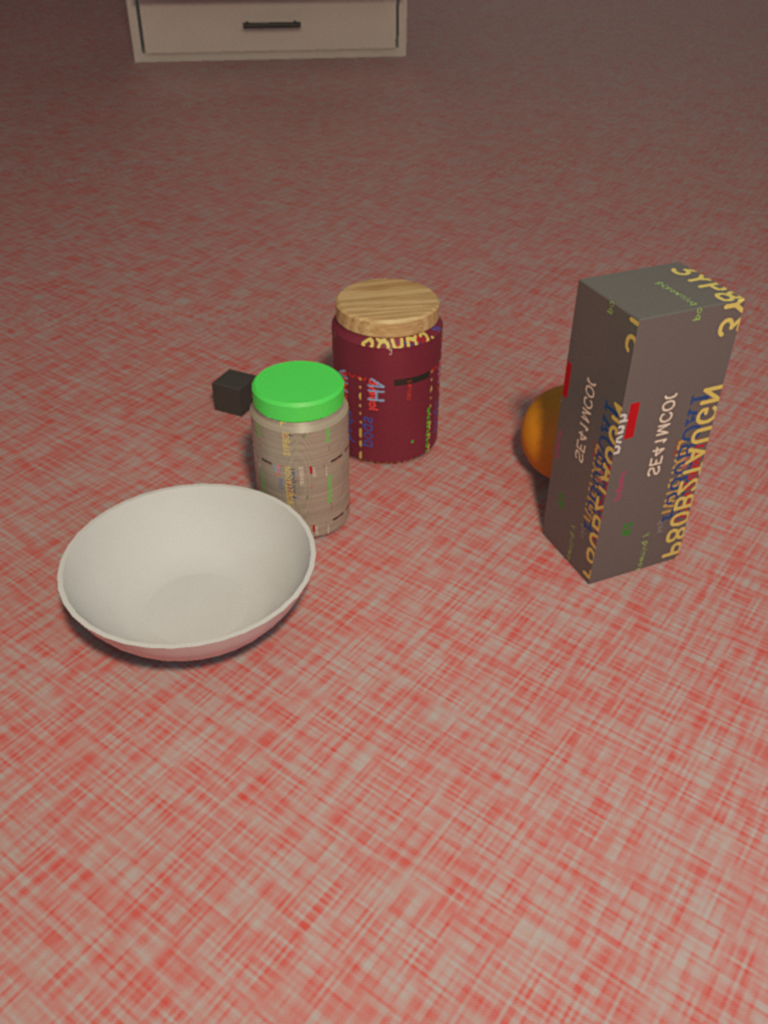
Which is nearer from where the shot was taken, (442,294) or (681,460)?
(681,460)

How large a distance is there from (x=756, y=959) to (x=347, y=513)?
381 mm

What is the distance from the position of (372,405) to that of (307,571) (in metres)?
0.188

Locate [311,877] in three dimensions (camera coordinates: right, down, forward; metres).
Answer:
(-0.036, 0.181, 0.452)

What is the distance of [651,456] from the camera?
1.891 ft

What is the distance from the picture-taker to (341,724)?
0.528 m

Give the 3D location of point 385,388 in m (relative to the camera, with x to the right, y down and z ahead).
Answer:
(0.001, -0.094, 0.693)

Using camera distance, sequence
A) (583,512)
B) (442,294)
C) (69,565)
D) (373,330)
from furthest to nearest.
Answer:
(442,294), (373,330), (583,512), (69,565)

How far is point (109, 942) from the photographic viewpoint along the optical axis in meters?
0.425

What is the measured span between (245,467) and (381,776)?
31.9 cm

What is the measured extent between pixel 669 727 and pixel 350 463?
33.2cm

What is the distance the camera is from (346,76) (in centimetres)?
186.8

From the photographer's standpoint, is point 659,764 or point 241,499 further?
point 241,499

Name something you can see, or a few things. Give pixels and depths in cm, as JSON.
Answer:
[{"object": "block", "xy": [233, 392], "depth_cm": 78.6}, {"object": "bowl", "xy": [187, 570], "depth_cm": 62.8}]

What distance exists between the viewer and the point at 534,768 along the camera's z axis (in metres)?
0.505

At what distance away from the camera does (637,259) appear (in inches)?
43.15

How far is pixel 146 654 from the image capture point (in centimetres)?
52.4

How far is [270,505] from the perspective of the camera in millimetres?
625
